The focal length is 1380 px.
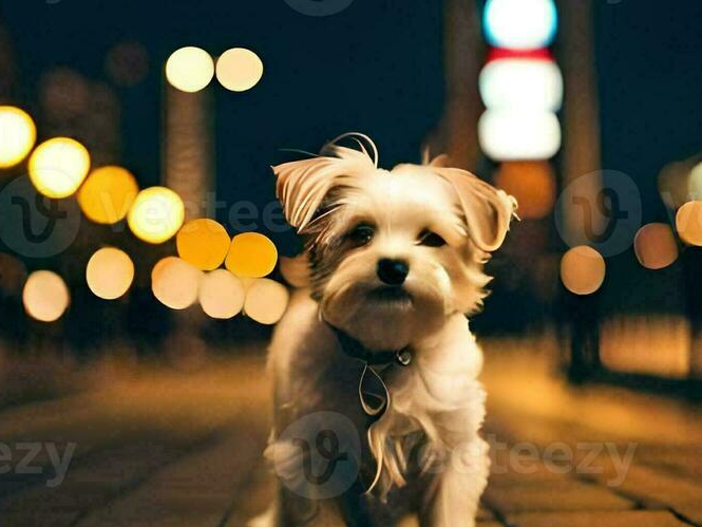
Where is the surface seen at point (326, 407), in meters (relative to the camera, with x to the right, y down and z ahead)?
(-0.07, 0.44, 4.23)

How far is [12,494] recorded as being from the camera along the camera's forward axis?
23.8 feet

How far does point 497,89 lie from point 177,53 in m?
34.1

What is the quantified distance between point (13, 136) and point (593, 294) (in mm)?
7631

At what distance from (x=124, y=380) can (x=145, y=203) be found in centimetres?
355

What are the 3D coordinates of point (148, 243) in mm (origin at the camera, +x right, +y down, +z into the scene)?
(-4516, -449, 30874)

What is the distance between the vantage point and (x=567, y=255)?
18.5 meters

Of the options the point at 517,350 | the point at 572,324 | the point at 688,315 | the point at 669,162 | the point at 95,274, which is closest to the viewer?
the point at 688,315

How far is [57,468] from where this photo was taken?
8.57 meters

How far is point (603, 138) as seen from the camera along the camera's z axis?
249ft

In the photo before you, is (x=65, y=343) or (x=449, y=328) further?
(x=65, y=343)

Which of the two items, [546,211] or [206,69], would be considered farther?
[546,211]

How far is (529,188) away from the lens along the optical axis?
51.8m

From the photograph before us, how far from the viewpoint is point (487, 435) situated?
10.8 meters

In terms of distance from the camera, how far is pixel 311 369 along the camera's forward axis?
4.26m

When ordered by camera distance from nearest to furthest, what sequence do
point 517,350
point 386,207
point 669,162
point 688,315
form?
point 386,207, point 688,315, point 517,350, point 669,162

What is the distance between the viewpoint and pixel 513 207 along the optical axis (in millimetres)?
4411

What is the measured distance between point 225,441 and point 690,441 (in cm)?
346

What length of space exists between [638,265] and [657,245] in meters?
14.9

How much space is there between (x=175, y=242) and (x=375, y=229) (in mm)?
43443

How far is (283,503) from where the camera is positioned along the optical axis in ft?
14.6

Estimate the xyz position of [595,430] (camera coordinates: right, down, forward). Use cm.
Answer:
(201, 137, 1125)

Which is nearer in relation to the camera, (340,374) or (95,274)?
(340,374)
